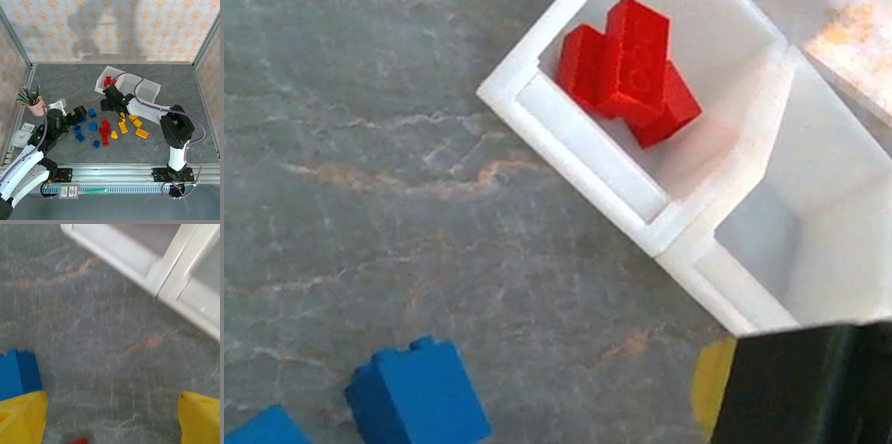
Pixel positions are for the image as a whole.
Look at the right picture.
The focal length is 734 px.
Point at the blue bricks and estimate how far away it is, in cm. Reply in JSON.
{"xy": [418, 405], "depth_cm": 25.2}
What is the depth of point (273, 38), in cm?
31.1
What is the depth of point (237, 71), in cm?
29.3
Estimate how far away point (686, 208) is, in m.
0.368
